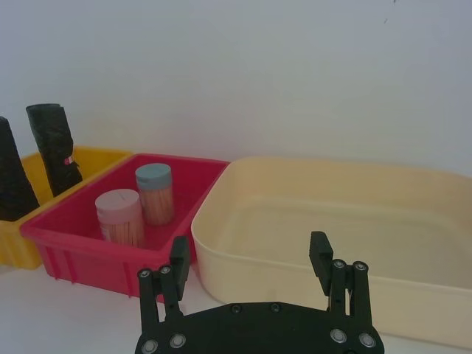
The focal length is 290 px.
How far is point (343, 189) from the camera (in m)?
0.411
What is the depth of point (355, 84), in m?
0.384
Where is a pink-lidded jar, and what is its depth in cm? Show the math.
Position in the image: (119, 206)
Edges: (100, 222), (141, 216)
Size in the image = √((141 − 100)² + (222 − 216)²) = 41 px
Real size ≈ 4.3 cm
Distance from the camera = focal length × real size / size in the image = 290 × 4.3 / 41 = 30.4 cm
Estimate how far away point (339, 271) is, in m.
0.139
